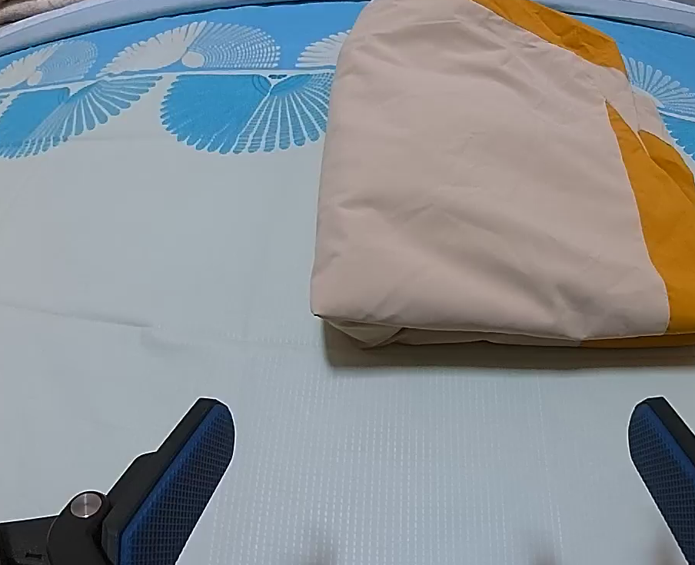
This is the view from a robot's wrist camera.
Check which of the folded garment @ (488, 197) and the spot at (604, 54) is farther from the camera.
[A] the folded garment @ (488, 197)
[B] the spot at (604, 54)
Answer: B
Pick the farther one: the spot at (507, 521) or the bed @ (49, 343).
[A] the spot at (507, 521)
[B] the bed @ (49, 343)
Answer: B
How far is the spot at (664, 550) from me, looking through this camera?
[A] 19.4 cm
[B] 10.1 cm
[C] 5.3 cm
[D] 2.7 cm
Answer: A
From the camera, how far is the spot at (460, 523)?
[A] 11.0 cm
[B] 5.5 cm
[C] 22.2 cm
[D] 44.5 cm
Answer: C
